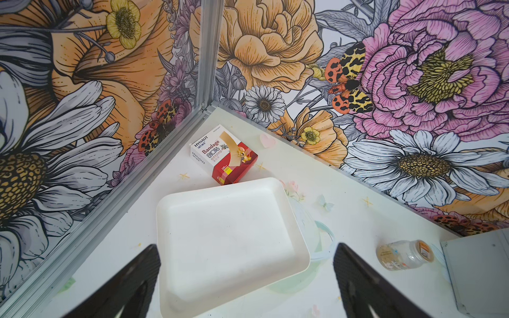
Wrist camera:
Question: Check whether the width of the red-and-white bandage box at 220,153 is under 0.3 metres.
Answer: yes

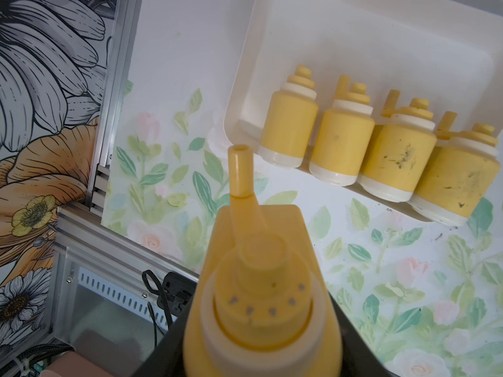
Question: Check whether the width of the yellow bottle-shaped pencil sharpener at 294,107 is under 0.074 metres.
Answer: yes

